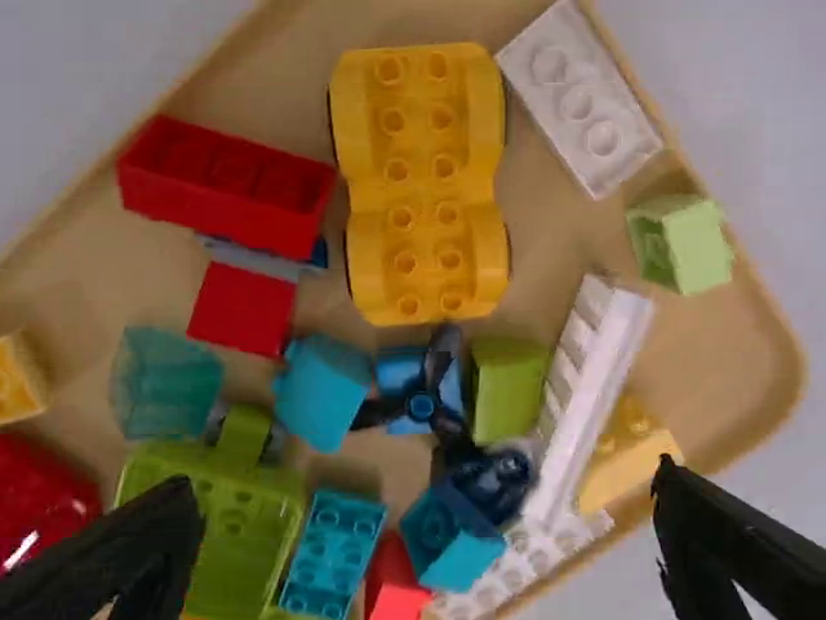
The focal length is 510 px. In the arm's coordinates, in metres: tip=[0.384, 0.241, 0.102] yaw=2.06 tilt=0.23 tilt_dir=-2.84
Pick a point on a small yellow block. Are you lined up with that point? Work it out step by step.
Small yellow block: at (23, 393)
Going straight down, the gripper lands at: (413, 332)
Offset right in the picture ≈ -0.153 m
Offset up in the picture ≈ -0.017 m
Picture right, in the arm's axes = (cos(yaw), sin(yaw)) = (cos(2.06), sin(2.06)) = (-0.470, 0.883)
Picture up, in the arm's axes = (-sin(yaw), cos(yaw)) = (-0.883, -0.470)
Move = offset right × picture right + offset up × picture up = -0.153 × (-0.470, 0.883) + (-0.017) × (-0.883, -0.470) = (0.087, -0.127) m
New position = tip + move = (0.384, 0.241) + (0.087, -0.127) = (0.471, 0.114) m
Length of the move = √(0.087² + (-0.127)²) = 0.154 m
Lined up (within 0.02 m)? 0.154 ≥ 0.02, so no
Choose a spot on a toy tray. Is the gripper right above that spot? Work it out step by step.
Toy tray: at (720, 368)
Going straight down, the gripper lands at: (413, 332)
Offset right in the picture ≈ 0.139 m
Offset up in the picture ≈ -0.022 m
Picture right, in the arm's axes = (cos(yaw), sin(yaw)) = (cos(2.06), sin(2.06)) = (-0.470, 0.883)
Picture up, in the arm's axes = (-sin(yaw), cos(yaw)) = (-0.883, -0.470)
Move = offset right × picture right + offset up × picture up = 0.139 × (-0.470, 0.883) + (-0.022) × (-0.883, -0.470) = (-0.046, 0.133) m
New position = tip + move = (0.384, 0.241) + (-0.046, 0.133) = (0.338, 0.374) m
Length of the move = √((-0.046)² + 0.133²) = 0.141 m
Lined up (within 0.02 m)? 0.141 ≥ 0.02, so no
